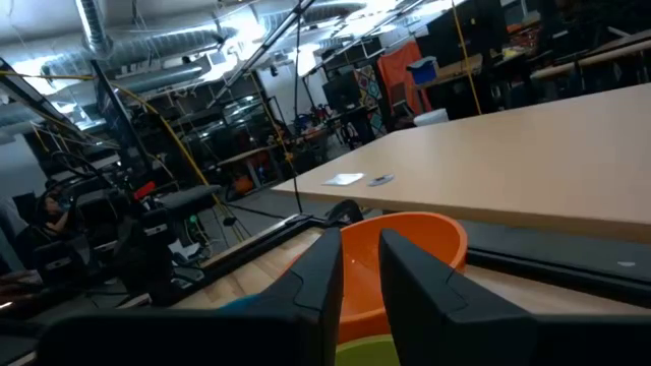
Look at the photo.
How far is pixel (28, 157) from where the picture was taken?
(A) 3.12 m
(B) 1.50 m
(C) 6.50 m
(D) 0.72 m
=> A
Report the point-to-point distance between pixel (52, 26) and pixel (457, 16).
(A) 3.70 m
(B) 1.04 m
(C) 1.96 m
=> A
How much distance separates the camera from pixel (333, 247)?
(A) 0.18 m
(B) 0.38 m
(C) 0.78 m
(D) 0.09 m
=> D
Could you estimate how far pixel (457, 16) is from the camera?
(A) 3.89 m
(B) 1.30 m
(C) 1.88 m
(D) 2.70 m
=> D
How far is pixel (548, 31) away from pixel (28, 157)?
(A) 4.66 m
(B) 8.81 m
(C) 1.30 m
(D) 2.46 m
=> A
